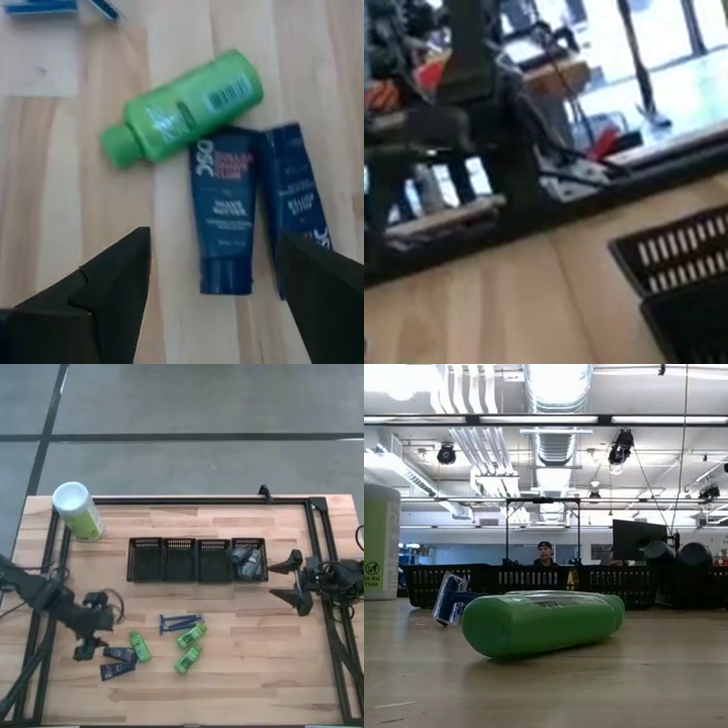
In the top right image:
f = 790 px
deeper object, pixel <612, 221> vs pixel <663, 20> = Pixel <663, 20>.
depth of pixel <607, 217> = 745 mm.
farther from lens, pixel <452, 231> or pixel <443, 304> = Pixel <452, 231>.
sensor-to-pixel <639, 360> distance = 478 mm.
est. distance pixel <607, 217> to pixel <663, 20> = 3756 mm.
